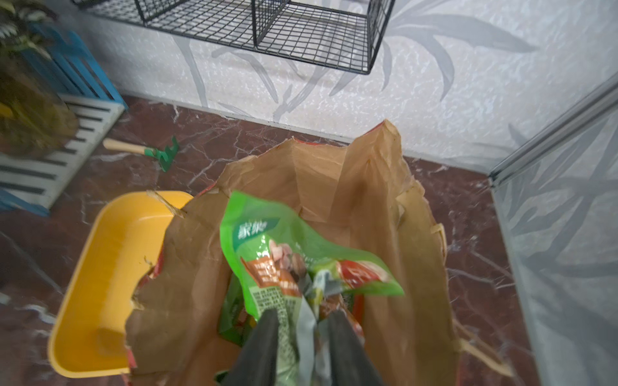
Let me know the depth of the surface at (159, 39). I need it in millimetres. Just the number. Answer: 485
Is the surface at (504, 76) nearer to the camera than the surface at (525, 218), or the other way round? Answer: surface at (504, 76)
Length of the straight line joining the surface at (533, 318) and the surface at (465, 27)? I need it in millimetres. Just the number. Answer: 544
